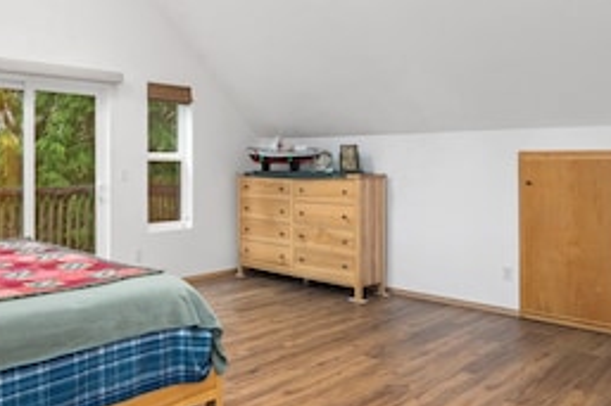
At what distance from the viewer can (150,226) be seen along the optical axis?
5217mm

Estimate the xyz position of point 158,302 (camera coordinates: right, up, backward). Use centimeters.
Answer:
(-59, -38, -231)

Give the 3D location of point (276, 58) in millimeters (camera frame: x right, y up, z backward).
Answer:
(-277, 1233, -5038)

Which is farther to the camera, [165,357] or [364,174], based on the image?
[364,174]

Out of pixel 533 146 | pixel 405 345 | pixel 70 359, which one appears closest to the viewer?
pixel 70 359

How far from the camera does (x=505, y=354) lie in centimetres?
388

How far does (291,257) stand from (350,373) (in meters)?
2.21

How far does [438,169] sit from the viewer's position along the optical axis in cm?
519

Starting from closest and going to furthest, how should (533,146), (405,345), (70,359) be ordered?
(70,359) → (405,345) → (533,146)

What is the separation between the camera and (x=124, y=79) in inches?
192

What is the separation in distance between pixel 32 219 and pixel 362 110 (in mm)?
2871

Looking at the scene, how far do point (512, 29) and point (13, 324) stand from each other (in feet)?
11.1

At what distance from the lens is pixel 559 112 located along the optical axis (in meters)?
4.46

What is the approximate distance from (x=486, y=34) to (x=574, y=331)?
6.88 ft

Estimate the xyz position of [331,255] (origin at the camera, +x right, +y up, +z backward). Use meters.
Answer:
(0.17, -0.43, -5.28)

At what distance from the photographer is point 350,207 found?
16.8ft

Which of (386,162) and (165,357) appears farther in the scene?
(386,162)

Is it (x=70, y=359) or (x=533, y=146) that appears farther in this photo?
(x=533, y=146)

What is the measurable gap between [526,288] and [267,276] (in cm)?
231

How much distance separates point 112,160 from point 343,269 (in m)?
2.13

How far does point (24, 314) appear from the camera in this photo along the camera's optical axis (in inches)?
75.2

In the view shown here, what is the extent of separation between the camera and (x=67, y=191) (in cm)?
467

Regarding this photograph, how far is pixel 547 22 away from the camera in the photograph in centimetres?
382
